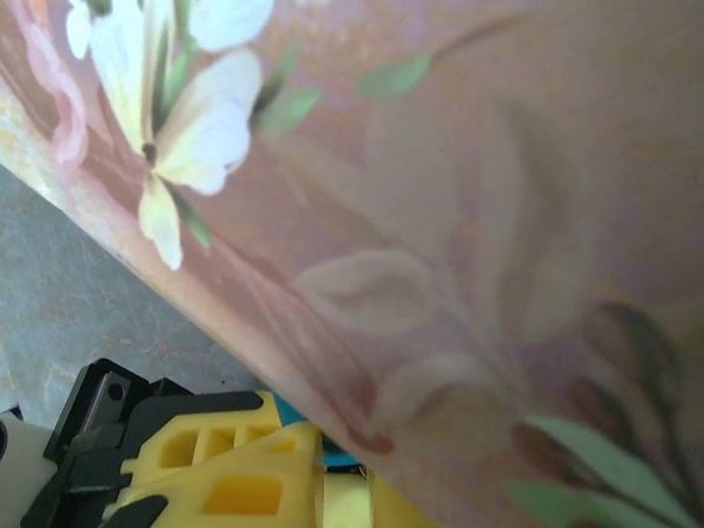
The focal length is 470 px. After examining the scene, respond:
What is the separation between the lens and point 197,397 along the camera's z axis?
5.31 inches

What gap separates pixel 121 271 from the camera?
9.90 inches

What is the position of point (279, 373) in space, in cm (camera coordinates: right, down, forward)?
(-1.0, 1.5, 6.4)

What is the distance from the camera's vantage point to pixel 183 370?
0.23 meters

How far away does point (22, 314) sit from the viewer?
39.2 centimetres

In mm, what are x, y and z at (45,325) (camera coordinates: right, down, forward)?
(-240, 48, 359)

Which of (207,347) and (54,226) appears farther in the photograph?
(54,226)

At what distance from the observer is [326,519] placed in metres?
0.10

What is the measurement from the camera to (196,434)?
12.7 centimetres

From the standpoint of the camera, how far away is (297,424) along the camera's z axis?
8.7 cm

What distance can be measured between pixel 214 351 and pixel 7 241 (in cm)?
27.2

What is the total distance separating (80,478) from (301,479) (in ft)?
0.30

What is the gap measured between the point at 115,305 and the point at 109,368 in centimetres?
11.3

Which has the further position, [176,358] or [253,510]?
[176,358]

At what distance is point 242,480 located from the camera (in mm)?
70

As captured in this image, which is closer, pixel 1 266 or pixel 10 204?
pixel 10 204

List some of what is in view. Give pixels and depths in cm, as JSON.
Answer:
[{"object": "padlock", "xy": [346, 517], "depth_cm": 10.7}]
